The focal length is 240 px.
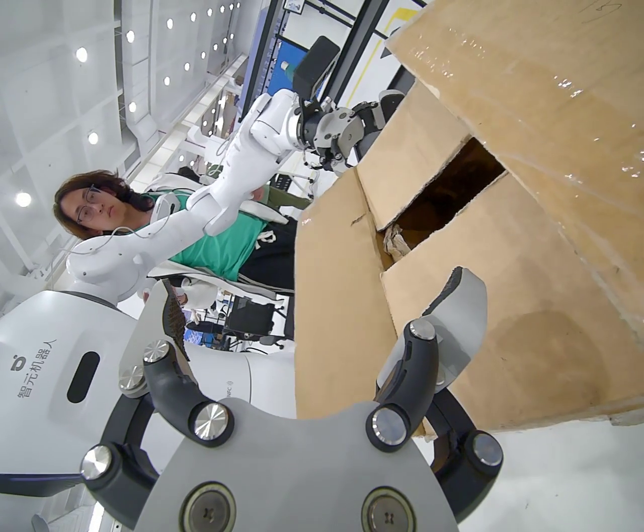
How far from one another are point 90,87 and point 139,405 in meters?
4.801

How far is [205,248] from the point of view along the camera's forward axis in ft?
2.540

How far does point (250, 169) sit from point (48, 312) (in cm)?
40.7

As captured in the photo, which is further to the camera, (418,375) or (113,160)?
(113,160)

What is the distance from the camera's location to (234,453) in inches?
2.09

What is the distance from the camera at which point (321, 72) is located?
0.935 ft

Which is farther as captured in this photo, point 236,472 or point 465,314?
point 465,314

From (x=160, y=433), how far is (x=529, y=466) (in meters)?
0.459

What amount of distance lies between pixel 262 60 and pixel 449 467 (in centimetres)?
132.4

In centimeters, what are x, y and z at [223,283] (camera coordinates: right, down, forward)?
(-29.3, 7.8, 79.7)

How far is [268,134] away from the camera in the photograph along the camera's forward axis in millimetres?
430

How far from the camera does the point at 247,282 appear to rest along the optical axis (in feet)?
2.689

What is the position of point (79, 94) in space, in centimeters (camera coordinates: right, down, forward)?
(-305.5, -219.2, 291.1)

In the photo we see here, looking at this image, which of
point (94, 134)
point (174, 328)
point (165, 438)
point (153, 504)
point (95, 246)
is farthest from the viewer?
point (94, 134)

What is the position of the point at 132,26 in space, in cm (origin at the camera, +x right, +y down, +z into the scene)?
(-251.6, -328.2, 304.9)

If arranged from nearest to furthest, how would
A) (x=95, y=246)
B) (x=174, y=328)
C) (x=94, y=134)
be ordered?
(x=174, y=328), (x=95, y=246), (x=94, y=134)

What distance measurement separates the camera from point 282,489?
48mm

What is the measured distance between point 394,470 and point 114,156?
18.032 feet

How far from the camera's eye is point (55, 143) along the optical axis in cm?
288.1

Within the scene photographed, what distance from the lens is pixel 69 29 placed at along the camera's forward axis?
236.8cm

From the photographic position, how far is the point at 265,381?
44.9 cm

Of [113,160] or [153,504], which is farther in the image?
[113,160]

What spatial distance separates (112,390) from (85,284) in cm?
22.3
